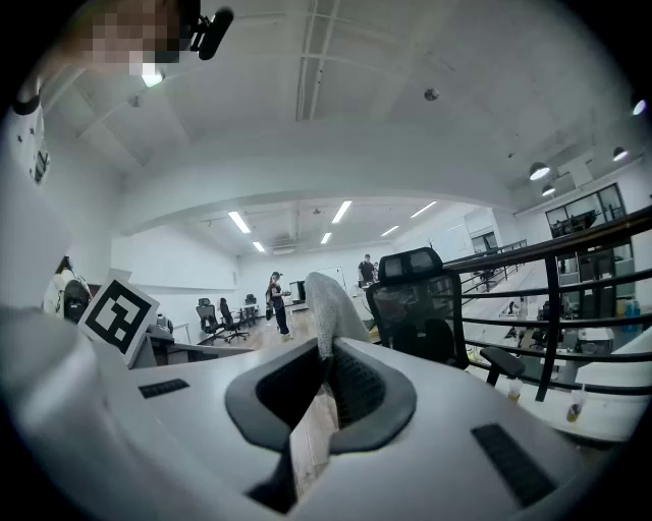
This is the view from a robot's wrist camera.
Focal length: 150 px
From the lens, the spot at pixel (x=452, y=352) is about 0.58 m away.
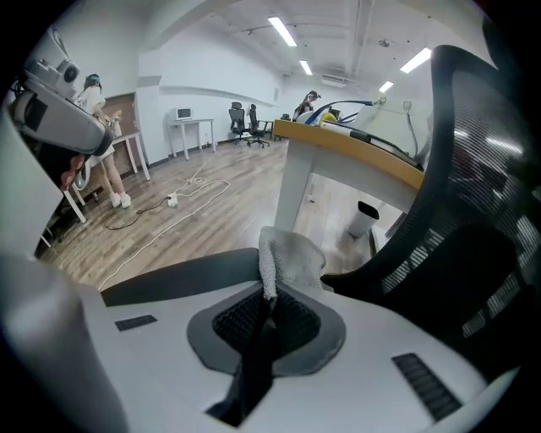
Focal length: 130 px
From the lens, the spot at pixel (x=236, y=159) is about 2.29 m away.
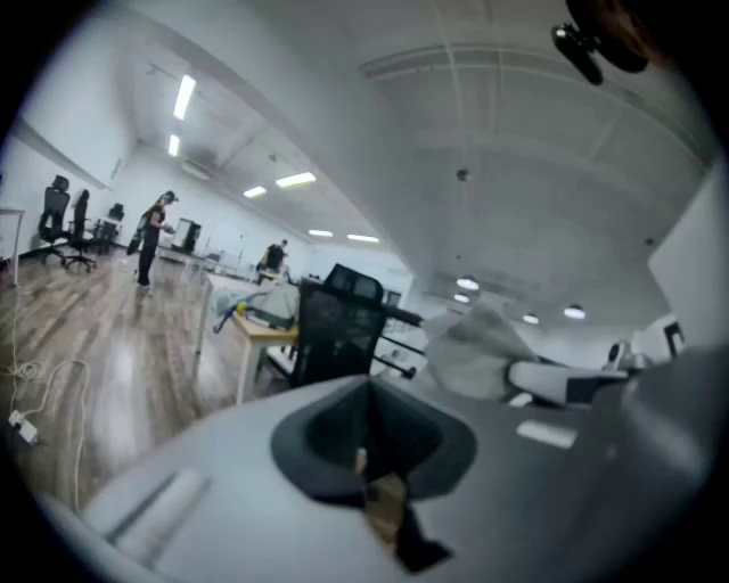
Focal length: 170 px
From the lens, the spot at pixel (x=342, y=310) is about 0.88 m away.
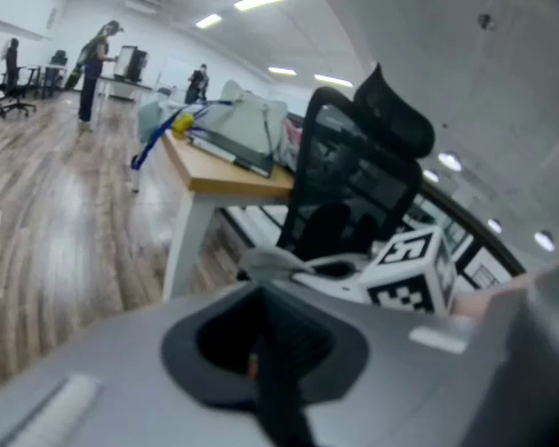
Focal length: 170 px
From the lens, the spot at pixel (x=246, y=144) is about 0.46 m away.
